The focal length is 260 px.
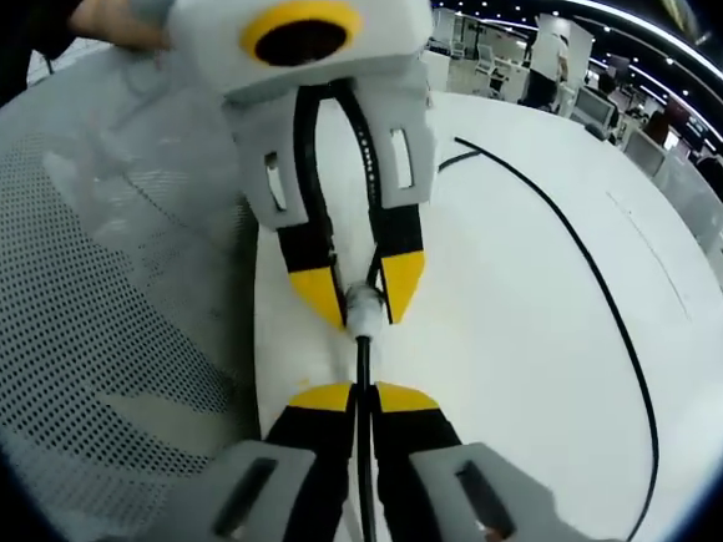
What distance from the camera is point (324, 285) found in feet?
0.406

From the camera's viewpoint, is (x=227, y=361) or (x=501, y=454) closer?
(x=501, y=454)

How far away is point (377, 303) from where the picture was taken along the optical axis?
135 millimetres

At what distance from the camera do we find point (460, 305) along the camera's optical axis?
18.1 centimetres

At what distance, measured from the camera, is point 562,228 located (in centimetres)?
23.8

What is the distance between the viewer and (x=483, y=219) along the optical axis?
0.785ft

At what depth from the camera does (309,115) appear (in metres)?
0.097

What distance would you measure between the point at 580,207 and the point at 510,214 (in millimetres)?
154

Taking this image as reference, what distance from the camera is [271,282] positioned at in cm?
19.3

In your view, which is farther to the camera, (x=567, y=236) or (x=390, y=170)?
(x=567, y=236)

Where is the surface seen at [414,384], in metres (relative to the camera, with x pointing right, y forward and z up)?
(0.032, 0.148, -0.069)

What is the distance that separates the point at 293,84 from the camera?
0.257 feet

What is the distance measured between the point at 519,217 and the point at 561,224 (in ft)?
0.217

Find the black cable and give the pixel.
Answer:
(362, 361)

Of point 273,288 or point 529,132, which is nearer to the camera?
point 273,288

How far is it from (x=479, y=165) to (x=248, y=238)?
0.297 metres

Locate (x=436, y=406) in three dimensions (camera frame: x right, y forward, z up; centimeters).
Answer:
(2.7, 8.4, -5.0)

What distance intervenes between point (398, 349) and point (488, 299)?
0.266 ft
